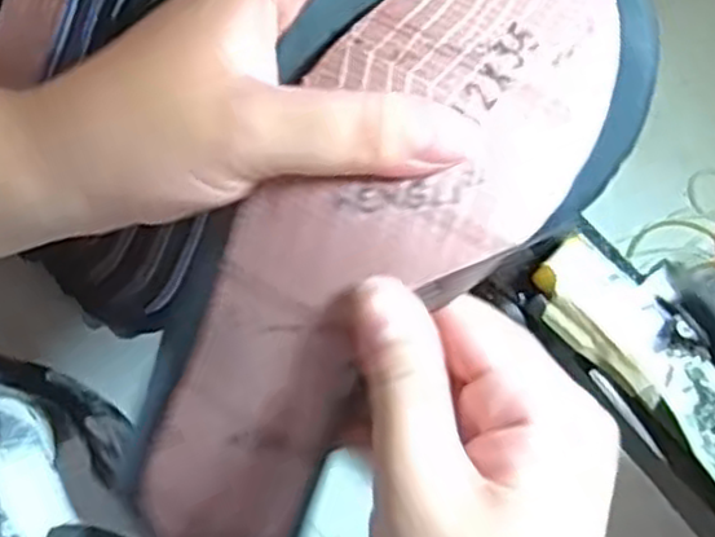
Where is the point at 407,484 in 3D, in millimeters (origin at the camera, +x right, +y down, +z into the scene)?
(12, 53, 222)

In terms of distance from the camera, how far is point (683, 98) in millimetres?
514

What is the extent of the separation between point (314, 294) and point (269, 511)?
8.0cm

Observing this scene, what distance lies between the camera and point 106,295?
45.9cm

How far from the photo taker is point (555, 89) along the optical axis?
245 mm

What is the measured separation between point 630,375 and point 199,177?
15.9 cm

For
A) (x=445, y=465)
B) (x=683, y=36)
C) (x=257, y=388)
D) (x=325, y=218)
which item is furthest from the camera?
(x=683, y=36)

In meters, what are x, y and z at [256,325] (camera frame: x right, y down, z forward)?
(-0.030, 0.017, 0.267)

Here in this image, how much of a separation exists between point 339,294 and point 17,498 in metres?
0.133

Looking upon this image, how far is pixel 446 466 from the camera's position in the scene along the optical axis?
226 millimetres

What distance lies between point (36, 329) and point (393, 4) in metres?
0.369

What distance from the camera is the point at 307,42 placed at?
0.249m

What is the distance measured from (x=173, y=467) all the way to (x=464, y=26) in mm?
168

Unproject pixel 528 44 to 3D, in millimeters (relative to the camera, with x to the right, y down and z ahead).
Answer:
(47, -62, 245)

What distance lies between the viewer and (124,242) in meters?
0.445

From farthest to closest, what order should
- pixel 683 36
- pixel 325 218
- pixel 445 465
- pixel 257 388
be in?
pixel 683 36
pixel 257 388
pixel 325 218
pixel 445 465

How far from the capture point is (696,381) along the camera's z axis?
0.297 meters

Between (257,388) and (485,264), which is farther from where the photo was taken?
(257,388)

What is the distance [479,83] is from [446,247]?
0.046m

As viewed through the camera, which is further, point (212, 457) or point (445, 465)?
point (212, 457)

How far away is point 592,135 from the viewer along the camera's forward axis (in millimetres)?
245

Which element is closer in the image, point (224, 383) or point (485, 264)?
point (485, 264)

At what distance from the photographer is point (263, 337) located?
0.269 meters
